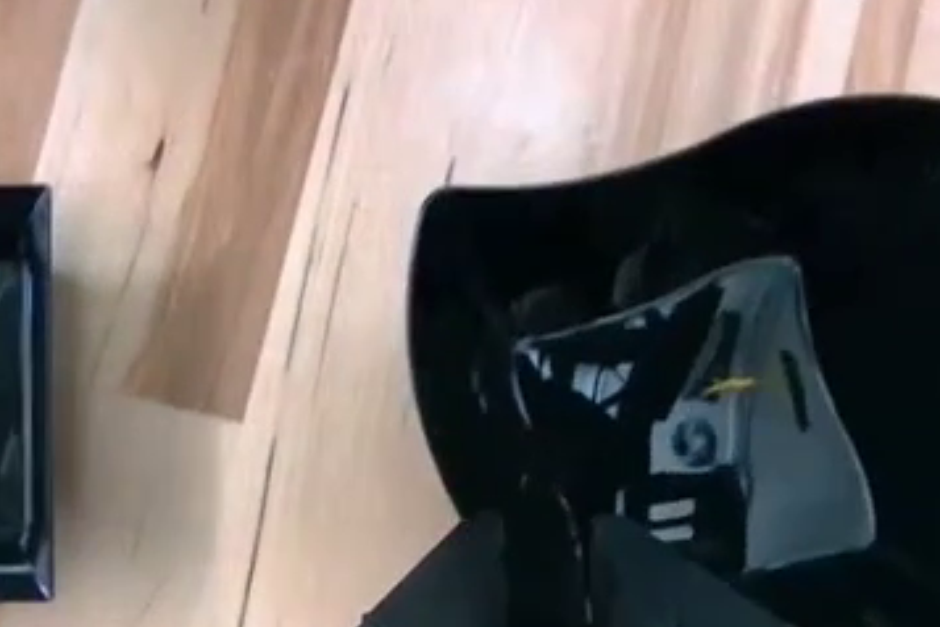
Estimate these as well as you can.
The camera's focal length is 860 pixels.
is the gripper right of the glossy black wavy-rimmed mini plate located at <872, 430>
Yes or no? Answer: no
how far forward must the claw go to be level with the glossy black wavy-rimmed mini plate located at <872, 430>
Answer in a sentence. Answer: In the gripper's forward direction, the gap from the tips to the glossy black wavy-rimmed mini plate located at <872, 430> measures 2.5 cm.
